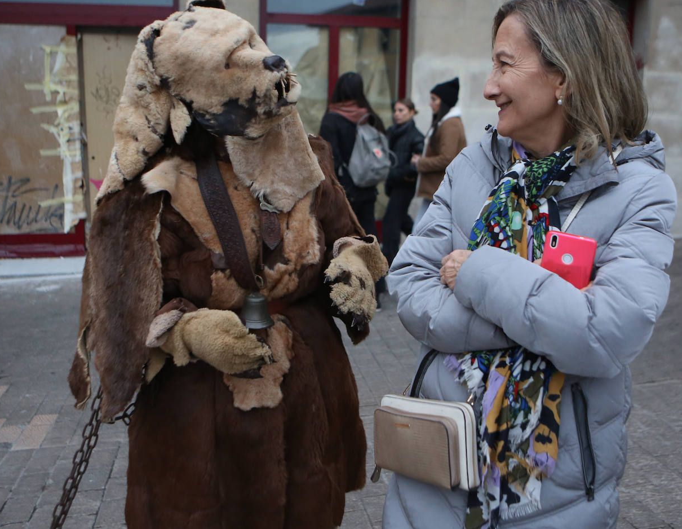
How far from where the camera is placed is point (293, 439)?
214 cm

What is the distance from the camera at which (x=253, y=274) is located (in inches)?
80.7

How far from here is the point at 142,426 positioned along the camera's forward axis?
212cm

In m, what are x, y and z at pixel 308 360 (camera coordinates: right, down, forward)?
(-0.10, 0.30, 2.17)

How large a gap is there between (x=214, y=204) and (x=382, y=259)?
0.66 meters

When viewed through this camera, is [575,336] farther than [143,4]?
No

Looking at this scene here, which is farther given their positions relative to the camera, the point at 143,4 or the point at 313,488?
the point at 143,4

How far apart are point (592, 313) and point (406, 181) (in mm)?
5328

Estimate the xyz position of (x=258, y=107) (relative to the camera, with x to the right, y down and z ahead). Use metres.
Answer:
(-0.23, -0.43, 1.91)

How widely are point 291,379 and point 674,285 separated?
6.18 meters

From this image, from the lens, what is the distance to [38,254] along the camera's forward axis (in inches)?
312

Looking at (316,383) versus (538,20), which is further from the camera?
(316,383)

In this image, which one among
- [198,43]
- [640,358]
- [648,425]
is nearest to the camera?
[198,43]

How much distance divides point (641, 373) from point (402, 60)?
497cm

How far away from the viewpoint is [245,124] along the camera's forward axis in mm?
1921

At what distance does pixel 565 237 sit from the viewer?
1.55 meters

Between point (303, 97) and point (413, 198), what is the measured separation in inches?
85.1

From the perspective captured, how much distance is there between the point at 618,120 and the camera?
1.65m

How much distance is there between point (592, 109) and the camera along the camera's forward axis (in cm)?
162

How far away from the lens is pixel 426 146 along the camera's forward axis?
6.47 meters

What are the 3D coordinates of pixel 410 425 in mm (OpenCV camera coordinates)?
(167, 386, 1669)

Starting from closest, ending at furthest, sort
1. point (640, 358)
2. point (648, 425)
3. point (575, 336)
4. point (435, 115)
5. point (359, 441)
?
point (575, 336)
point (359, 441)
point (648, 425)
point (640, 358)
point (435, 115)

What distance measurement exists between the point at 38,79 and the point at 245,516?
22.3 ft
